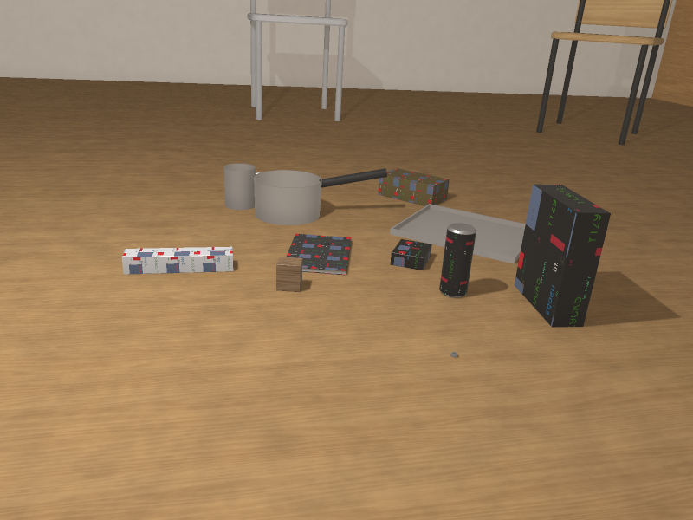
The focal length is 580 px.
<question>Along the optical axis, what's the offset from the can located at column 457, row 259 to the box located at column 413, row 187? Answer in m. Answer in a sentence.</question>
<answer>From the camera, the box located at column 413, row 187 is more distant than the can located at column 457, row 259 by 0.56m.</answer>
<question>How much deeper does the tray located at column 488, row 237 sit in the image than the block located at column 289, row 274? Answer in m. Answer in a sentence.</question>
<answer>The depth of the tray located at column 488, row 237 exceeds that of the block located at column 289, row 274 by 0.34m.</answer>
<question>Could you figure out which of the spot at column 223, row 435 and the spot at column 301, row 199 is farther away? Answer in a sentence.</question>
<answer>Checking the spot at column 223, row 435 against the spot at column 301, row 199, the farther from the camera turns out to be the spot at column 301, row 199.</answer>
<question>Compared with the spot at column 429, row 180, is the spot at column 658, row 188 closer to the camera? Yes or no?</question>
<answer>No</answer>
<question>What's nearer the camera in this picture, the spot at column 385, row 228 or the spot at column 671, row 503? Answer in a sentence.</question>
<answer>Out of the spot at column 385, row 228 and the spot at column 671, row 503, closest to the camera is the spot at column 671, row 503.</answer>
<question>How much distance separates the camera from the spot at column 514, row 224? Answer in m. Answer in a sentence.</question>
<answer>The camera sees the spot at column 514, row 224 at a depth of 1.49m.</answer>
